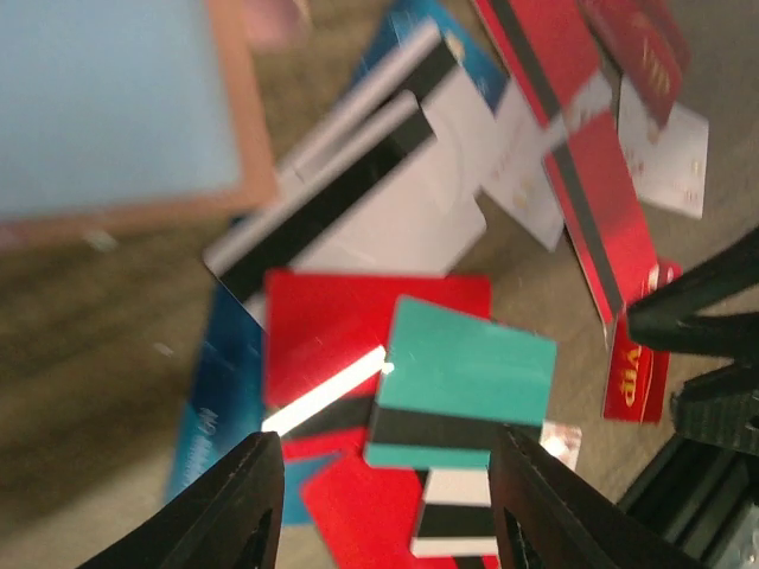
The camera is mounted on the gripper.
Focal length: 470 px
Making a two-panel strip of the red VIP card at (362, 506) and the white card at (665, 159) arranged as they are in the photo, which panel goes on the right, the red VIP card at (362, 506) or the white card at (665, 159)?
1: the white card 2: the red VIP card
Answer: 1
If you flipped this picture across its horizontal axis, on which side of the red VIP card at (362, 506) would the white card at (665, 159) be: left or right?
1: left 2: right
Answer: 2
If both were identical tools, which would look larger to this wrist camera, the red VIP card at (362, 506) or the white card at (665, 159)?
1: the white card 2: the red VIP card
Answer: 2
